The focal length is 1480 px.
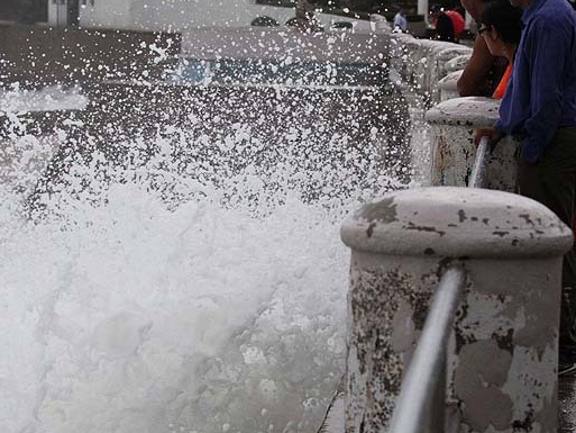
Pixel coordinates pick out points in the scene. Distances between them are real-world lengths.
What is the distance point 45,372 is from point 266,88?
586 inches

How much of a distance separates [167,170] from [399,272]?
42.6 ft

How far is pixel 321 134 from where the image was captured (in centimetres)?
1651

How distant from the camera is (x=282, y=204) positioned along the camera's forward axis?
1076 cm

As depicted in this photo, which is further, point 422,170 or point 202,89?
point 202,89

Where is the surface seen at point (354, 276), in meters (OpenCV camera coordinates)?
(0.12, 0.11, 2.64)

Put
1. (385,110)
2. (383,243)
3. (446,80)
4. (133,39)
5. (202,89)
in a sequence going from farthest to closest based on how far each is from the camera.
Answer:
(133,39) → (202,89) → (385,110) → (446,80) → (383,243)

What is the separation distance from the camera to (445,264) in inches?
99.9

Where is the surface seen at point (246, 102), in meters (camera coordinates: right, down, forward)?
(-0.55, -1.51, 19.66)

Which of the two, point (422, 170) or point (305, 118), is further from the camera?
point (305, 118)

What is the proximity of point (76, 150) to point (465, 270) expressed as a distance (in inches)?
672

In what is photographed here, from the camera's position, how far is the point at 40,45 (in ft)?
210

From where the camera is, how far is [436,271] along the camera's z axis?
100 inches

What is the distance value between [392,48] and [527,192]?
17.7 m

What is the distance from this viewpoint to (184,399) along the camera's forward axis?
5973mm

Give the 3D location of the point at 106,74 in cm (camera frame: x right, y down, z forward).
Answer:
(-667, -519, 5404)

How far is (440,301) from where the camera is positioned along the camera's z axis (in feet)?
7.51

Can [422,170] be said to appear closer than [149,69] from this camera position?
Yes

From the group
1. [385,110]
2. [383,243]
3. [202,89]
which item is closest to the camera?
[383,243]

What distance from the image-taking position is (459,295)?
8.12 feet

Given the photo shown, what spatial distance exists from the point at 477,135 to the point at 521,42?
1.19 ft

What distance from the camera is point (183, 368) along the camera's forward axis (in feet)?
20.4

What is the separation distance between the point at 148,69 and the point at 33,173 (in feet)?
66.2
